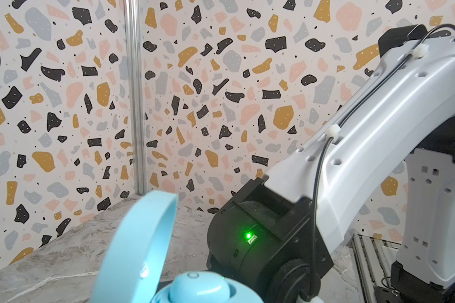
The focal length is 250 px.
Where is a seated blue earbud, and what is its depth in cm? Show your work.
Pixel: (200, 291)
Opposite edges: (169, 292), (230, 292)
Apparent size = 230 - 169 = 61 px
Real size ≈ 2.0 cm
Distance from the camera = focal length · real size / apparent size = 250 · 2.0 / 61 = 8.2 cm
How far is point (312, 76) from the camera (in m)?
0.651
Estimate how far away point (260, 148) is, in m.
0.755
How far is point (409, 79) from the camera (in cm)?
20.1
